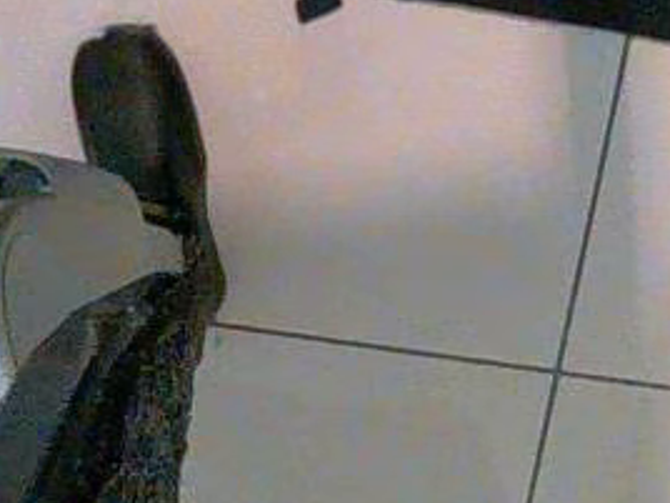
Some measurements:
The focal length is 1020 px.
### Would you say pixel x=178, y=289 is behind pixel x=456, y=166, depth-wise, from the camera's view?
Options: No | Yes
No

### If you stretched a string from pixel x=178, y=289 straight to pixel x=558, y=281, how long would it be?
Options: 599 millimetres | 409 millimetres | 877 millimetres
599 millimetres

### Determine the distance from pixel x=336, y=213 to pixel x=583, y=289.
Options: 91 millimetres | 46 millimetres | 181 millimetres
181 millimetres

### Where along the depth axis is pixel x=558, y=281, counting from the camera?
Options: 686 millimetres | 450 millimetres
686 millimetres

